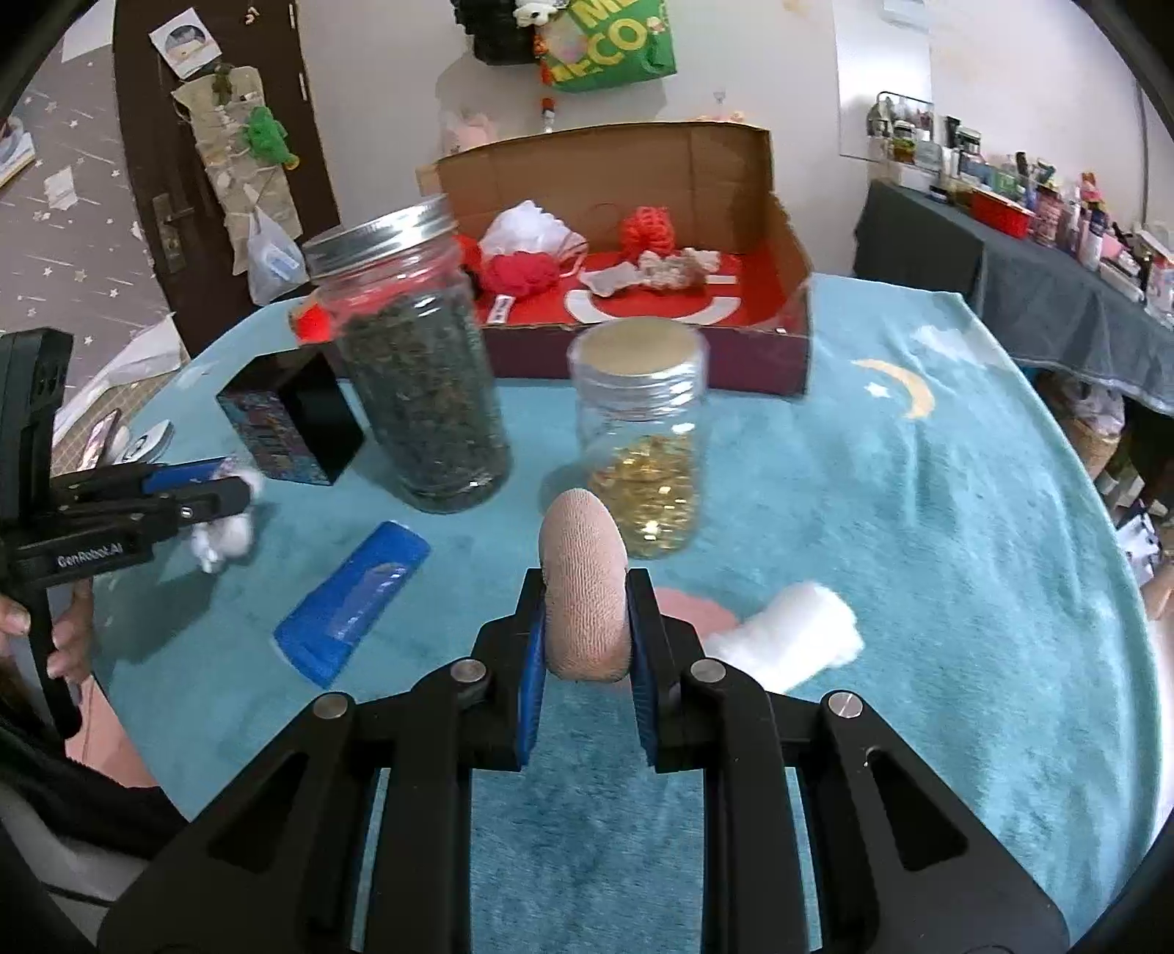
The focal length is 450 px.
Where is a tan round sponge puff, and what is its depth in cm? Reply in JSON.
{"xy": [580, 544], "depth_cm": 11.0}
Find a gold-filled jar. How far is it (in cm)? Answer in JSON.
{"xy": [637, 372], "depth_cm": 11.8}
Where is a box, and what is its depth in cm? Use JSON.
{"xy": [287, 409], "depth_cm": 18.7}
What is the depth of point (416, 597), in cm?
16.4
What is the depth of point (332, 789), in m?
0.045
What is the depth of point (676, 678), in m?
0.076
